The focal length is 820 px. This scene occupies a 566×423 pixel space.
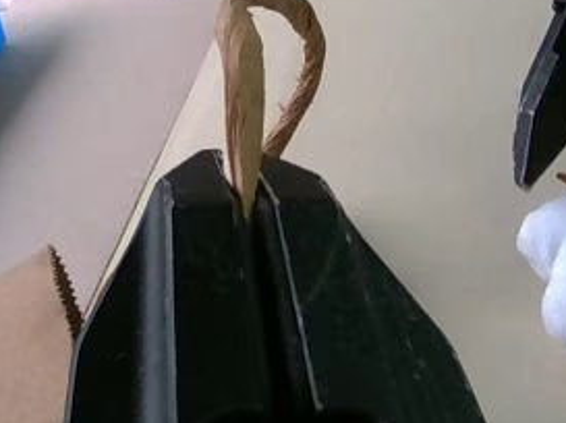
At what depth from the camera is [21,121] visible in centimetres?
53.1

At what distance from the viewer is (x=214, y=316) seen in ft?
0.215

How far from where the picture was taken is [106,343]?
0.067m

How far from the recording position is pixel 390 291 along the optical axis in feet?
0.235

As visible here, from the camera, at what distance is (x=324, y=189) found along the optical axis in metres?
0.081

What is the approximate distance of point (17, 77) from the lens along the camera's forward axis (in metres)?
0.586

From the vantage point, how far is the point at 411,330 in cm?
6.9

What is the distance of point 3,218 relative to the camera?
447 millimetres
